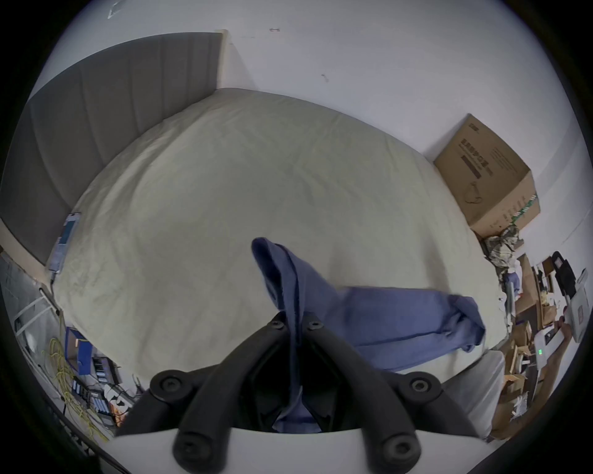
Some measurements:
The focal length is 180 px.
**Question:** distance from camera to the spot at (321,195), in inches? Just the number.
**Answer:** 15.3

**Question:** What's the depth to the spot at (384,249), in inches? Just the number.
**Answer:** 14.1

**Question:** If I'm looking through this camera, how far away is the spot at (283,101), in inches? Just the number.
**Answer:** 28.4

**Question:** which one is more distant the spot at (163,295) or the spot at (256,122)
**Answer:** spot at (256,122)

